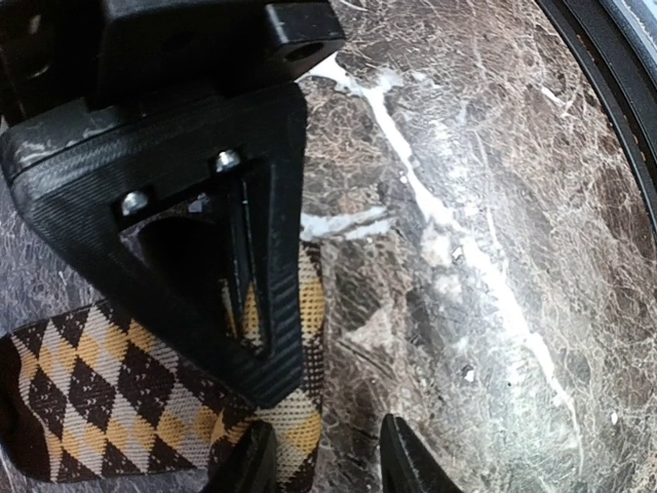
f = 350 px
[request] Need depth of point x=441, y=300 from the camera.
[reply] 11 cm
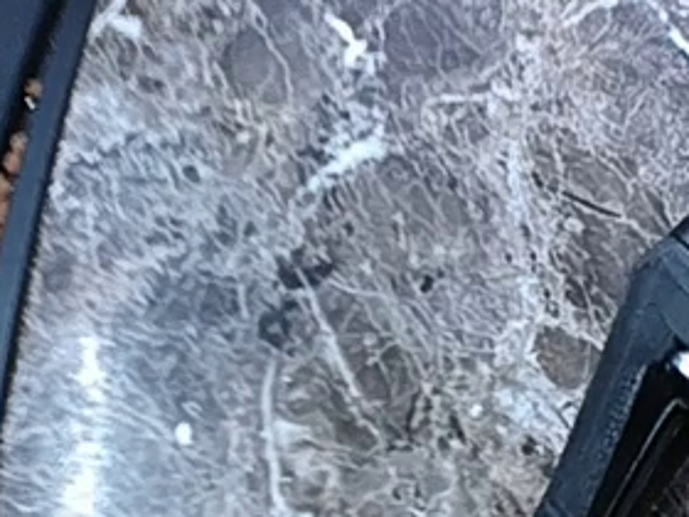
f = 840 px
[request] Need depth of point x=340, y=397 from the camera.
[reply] 18 cm
